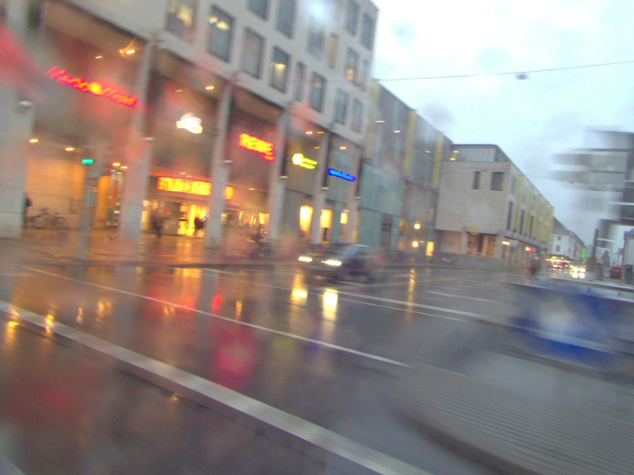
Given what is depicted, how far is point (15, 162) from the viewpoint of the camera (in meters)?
17.8

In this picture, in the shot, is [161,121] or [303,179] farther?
[303,179]

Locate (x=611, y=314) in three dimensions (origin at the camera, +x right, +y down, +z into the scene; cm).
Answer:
(210, 53, 302)

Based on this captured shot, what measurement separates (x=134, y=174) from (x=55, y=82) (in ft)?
15.4

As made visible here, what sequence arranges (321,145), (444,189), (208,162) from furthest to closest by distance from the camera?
(444,189) > (321,145) > (208,162)

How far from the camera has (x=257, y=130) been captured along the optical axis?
32815 millimetres

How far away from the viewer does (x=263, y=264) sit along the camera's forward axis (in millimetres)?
19830

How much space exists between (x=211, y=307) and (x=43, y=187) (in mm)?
10483

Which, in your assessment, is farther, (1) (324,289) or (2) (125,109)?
(2) (125,109)

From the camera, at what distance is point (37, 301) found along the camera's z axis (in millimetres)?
24487

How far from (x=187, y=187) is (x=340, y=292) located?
22.6 metres

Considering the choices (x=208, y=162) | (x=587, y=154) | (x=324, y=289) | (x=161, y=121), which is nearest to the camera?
(x=587, y=154)

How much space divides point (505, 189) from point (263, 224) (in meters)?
38.6

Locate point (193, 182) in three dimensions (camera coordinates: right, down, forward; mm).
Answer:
(-8706, -3770, 32572)

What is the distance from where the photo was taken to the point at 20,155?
1790cm

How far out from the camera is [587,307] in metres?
3.13

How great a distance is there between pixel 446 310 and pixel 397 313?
2.09 metres

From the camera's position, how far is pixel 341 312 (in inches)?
367

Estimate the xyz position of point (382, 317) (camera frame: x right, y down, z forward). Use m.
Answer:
(1.34, 1.58, 8.98)

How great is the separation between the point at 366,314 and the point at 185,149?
21815 millimetres

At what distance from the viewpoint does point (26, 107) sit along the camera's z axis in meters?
17.6

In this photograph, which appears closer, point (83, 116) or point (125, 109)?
point (83, 116)

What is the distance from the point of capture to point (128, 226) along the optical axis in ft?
71.3
